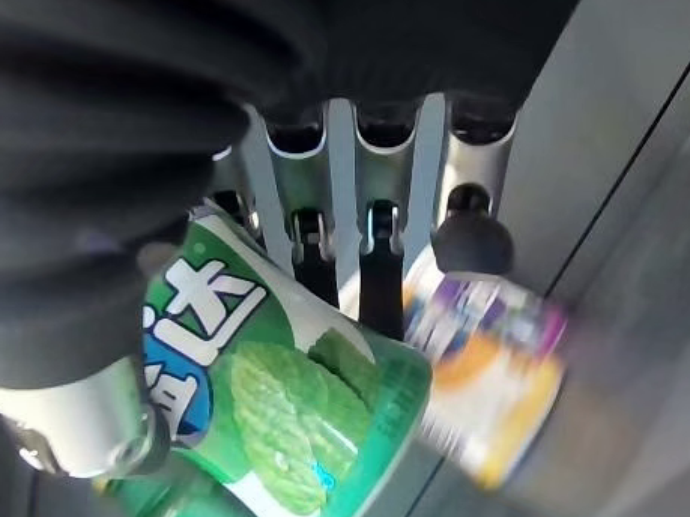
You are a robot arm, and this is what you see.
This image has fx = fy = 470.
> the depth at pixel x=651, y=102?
0.236 m.
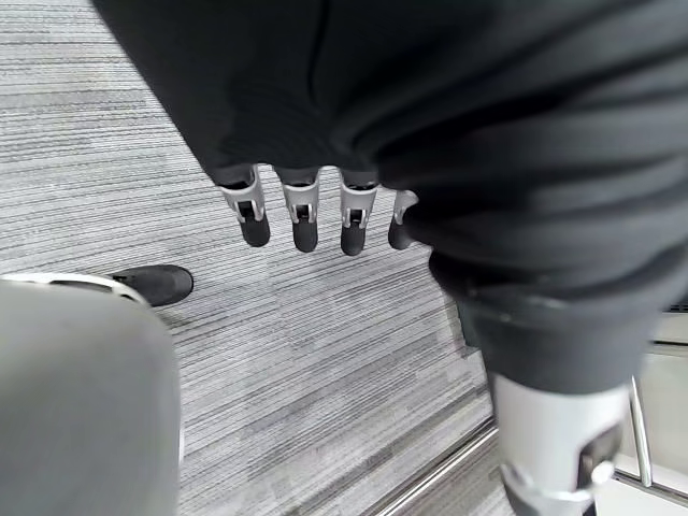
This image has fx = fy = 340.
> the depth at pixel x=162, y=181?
0.533 m.
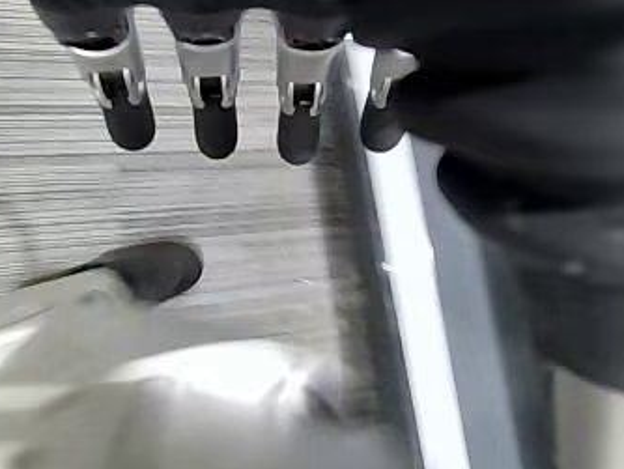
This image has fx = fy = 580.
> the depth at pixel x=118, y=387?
0.209 m.
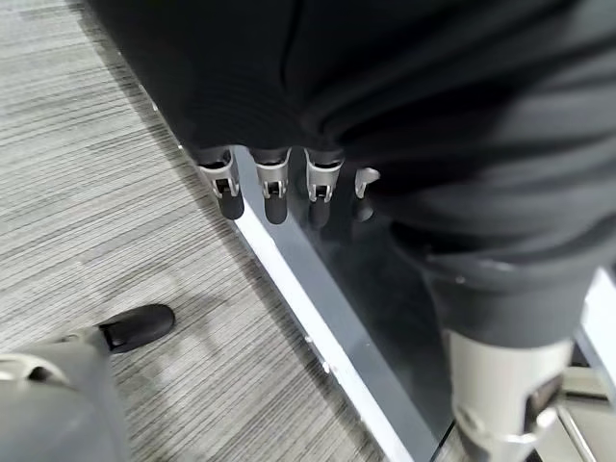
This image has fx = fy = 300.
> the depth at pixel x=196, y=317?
0.565 m.
